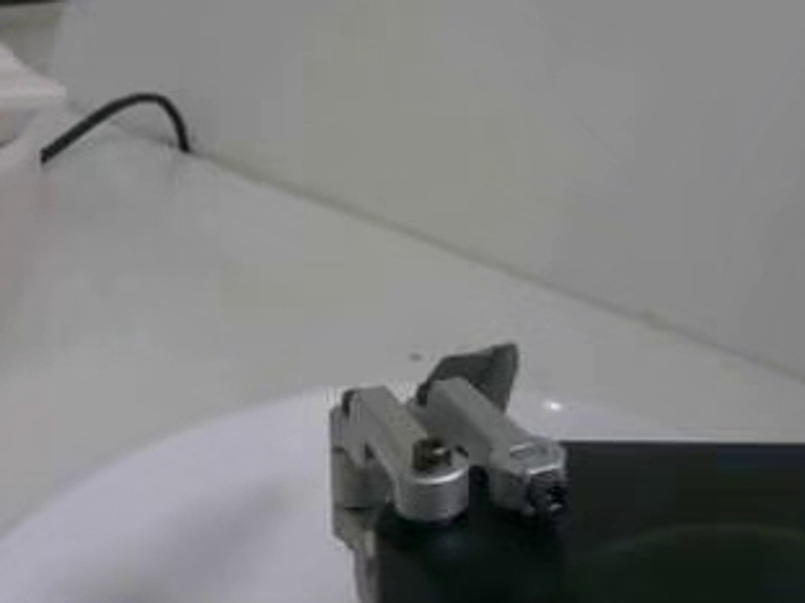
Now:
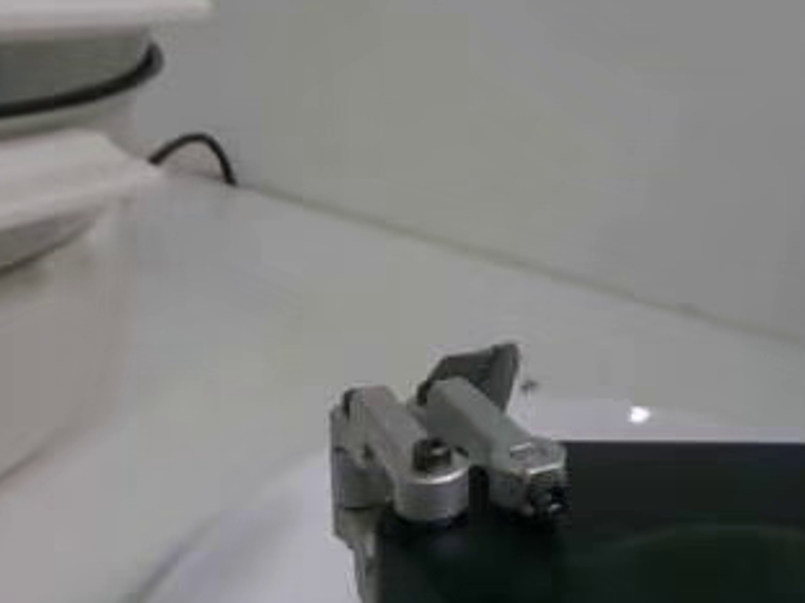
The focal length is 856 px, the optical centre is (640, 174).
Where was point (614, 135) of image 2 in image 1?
[587, 128]
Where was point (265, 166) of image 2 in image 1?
[218, 133]
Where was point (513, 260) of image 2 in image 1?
[472, 251]
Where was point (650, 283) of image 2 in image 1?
[613, 285]
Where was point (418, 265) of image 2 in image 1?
[369, 247]
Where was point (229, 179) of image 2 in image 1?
[183, 146]
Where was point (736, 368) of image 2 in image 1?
[694, 378]
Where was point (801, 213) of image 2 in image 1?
[775, 222]
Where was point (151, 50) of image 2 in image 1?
out of view
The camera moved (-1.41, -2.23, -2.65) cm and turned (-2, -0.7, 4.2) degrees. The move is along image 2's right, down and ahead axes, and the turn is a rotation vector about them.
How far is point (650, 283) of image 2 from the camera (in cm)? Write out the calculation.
Match in image 1: (613, 285)
Lens distortion: small
With the camera's turn undone = (613, 285) rotated by (2, 0.7, -4.2) degrees = (631, 256)
Shift in y = 256 - 283 = -27 px
Pixels from centre = 256 - 174 = 82 px
Depth = (focal length * move down - pixels from centre * move ahead) / shift = (856 * (-2.23) - 82 * (-2.65)) / (-27) = (-1908.88 - (-217.3)) / (-27) = -1691.58 / (-27) = 62.7 cm
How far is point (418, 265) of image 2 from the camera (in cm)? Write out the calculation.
Match in image 1: (369, 247)
Lens distortion: small
With the camera's turn undone = (369, 247) rotated by (2, 0.7, -4.2) degrees = (386, 236)
Shift in x = 386 - 418 = -32 px
Pixels from centre = 386 - 640 = -254 px
Depth = (focal length * move right - pixels from centre * move ahead) / shift = (856 * (-1.41) - (-254) * (-2.65)) / (-32) = (-1206.96 - 673.1) / (-32) = -1880.06 / (-32) = 58.8 cm
